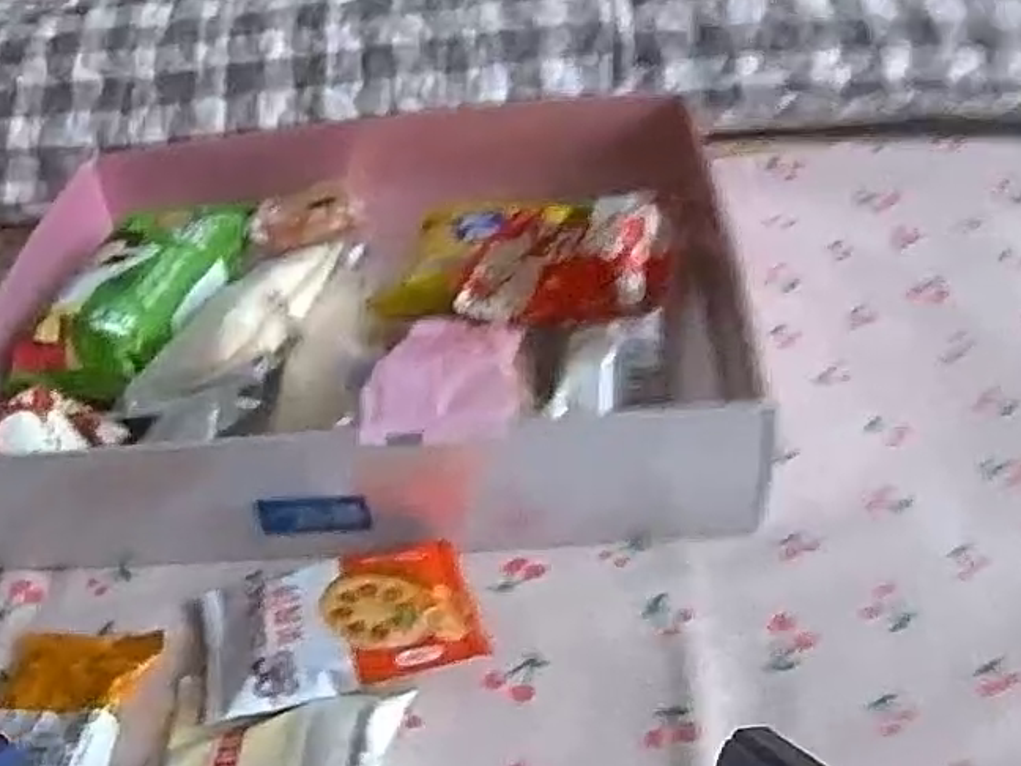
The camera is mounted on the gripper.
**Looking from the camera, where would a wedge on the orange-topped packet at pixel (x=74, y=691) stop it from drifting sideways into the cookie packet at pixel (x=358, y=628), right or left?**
right

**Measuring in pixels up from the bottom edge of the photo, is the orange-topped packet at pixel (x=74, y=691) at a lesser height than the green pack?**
yes

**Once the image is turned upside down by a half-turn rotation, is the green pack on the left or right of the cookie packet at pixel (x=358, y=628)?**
right

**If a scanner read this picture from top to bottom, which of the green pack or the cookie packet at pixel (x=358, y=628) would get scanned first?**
the green pack

